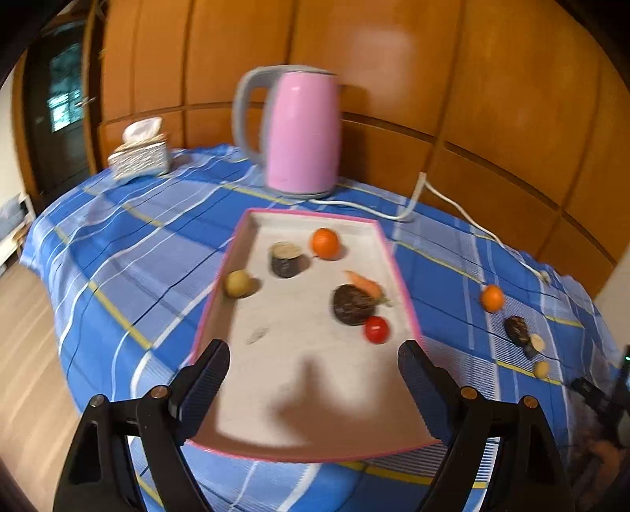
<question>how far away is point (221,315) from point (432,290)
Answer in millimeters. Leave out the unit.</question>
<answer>261</answer>
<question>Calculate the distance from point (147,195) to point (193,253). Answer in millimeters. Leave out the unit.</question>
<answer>275</answer>
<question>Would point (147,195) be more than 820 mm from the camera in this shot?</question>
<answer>no</answer>
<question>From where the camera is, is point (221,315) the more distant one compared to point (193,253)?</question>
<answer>no</answer>
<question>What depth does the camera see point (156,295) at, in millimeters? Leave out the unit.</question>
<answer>230</answer>
